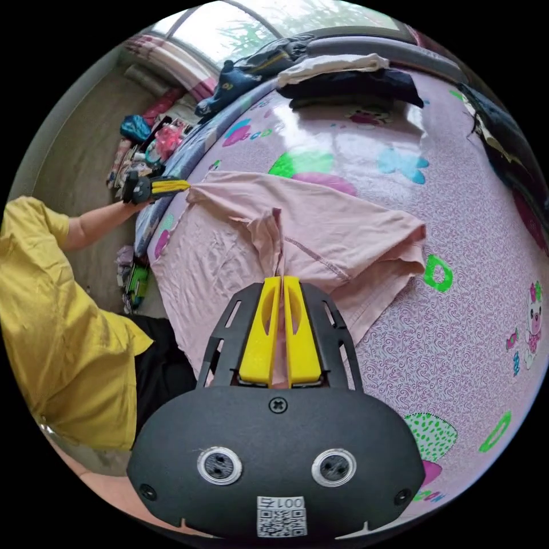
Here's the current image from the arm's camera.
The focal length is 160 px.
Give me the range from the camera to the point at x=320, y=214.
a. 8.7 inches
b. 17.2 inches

a.

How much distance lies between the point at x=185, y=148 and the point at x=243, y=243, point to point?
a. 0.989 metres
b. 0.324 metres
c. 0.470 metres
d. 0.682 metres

a.

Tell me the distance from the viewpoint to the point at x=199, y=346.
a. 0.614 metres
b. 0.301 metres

b.

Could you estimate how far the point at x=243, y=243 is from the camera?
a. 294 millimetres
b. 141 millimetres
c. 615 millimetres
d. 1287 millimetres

a.

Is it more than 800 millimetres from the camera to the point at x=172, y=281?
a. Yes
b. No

b.

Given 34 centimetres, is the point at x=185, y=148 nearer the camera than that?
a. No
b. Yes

a.

